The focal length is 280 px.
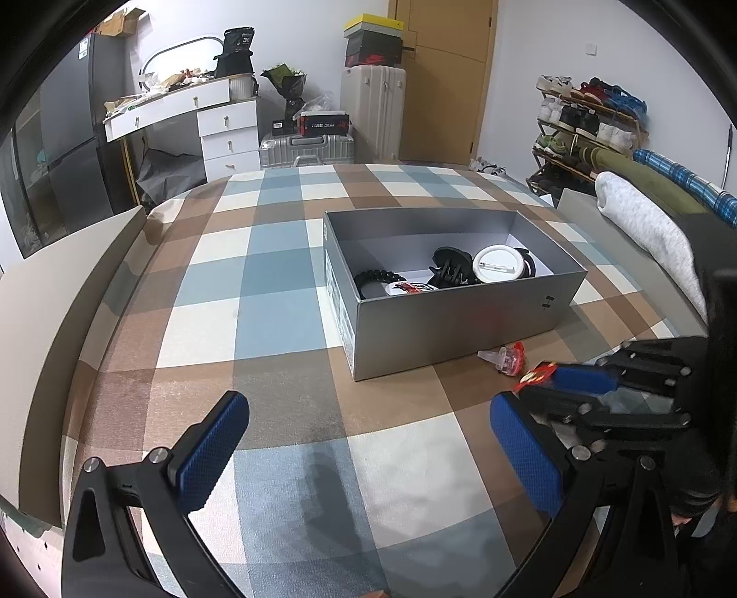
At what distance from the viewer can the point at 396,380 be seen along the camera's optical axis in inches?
6.67

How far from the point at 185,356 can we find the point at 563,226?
0.55 meters

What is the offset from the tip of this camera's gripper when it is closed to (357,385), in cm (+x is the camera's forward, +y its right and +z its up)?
(3.5, -0.7, -0.7)

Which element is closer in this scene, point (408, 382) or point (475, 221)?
point (408, 382)

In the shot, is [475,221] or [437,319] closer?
[437,319]

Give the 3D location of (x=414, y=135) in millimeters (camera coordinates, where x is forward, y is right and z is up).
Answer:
(1876, 360, 1405)

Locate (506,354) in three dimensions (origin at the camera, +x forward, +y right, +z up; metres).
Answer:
(0.168, 0.089, -0.026)

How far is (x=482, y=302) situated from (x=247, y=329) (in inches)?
6.12

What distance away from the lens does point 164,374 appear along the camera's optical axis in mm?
154

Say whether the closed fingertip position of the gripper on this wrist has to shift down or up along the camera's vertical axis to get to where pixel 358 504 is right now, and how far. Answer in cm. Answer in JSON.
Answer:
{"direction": "down", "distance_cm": 5.7}

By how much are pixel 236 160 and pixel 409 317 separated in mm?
1650

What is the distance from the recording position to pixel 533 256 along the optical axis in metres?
0.22

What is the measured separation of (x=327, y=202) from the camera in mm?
350

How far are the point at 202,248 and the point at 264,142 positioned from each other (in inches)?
47.78

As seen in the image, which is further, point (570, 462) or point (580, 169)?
point (580, 169)

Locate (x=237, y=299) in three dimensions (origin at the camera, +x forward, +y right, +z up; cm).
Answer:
(21.0, -10.4, 1.2)

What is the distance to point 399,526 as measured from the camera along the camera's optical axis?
108 mm

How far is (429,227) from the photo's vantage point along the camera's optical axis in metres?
0.22

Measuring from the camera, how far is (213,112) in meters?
1.04

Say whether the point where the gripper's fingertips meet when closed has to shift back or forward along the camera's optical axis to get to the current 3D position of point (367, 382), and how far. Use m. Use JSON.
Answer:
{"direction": "forward", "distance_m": 0.036}

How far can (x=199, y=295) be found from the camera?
211 millimetres

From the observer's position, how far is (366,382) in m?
0.17

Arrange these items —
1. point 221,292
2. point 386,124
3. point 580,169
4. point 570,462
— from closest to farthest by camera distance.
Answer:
point 570,462 → point 221,292 → point 580,169 → point 386,124

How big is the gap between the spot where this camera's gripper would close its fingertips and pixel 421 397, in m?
0.05

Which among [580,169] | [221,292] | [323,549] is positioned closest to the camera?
[323,549]

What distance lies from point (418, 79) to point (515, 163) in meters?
0.96

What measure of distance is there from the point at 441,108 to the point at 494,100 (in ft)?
1.56
